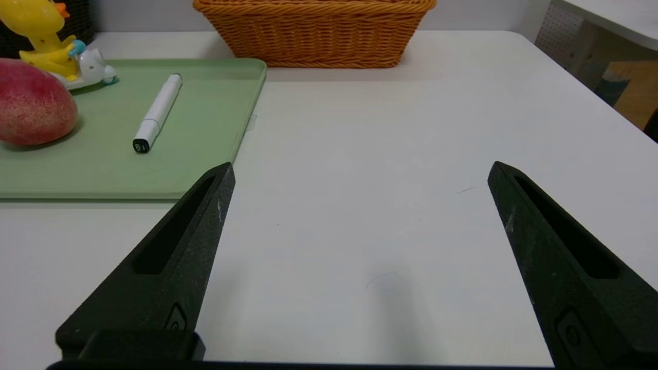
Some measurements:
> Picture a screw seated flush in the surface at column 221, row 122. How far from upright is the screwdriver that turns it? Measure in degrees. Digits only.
1
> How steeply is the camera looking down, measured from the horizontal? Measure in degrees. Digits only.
42
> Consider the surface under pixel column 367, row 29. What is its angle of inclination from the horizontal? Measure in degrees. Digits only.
66
